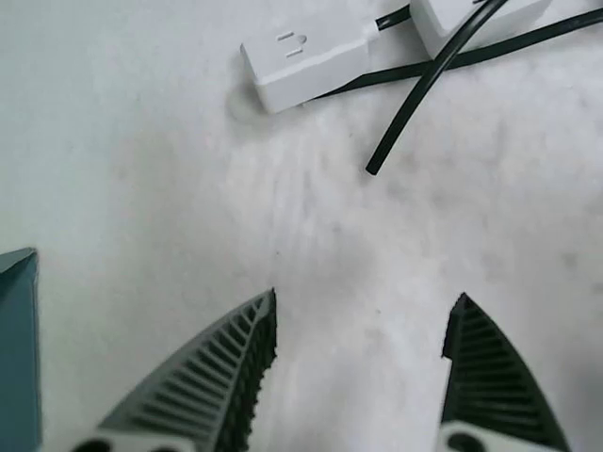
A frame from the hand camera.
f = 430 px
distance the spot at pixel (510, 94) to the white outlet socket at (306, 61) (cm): 7.3
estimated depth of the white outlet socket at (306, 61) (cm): 16.1
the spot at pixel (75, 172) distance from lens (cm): 18.7
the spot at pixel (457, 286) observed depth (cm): 15.0
